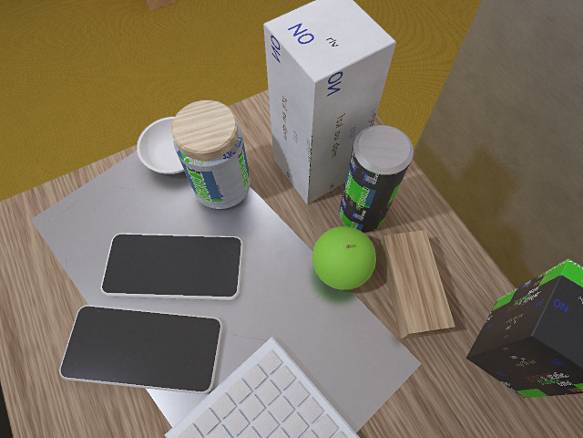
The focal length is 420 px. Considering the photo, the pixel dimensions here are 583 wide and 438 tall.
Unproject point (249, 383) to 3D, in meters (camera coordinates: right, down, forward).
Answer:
(-0.040, 0.156, 0.397)

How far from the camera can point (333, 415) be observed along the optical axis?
1.262 ft

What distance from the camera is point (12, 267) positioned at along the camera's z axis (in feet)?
1.516

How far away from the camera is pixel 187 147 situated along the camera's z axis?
38.8 centimetres

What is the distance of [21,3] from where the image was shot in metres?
1.871

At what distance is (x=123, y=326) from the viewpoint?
42.6 cm

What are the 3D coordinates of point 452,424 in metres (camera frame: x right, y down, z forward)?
(0.151, 0.194, 0.394)

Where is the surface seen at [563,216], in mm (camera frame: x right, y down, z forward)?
(461, -4, 710)

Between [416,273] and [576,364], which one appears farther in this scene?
[416,273]

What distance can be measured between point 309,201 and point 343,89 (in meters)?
0.170

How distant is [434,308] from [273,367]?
16.6 cm

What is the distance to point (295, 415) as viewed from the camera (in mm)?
382

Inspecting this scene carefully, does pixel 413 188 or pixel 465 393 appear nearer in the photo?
pixel 465 393

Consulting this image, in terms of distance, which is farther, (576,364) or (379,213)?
(379,213)

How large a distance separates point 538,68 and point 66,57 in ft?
5.770

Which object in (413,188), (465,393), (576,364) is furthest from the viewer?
(413,188)

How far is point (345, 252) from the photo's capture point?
1.324 feet

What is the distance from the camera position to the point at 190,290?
1.447 feet

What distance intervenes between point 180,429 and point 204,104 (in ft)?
0.998

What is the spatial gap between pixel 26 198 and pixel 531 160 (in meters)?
0.763

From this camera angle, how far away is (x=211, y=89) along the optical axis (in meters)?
1.654

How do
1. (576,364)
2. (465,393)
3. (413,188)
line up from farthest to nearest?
(413,188) → (465,393) → (576,364)

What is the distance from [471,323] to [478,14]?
0.520 meters
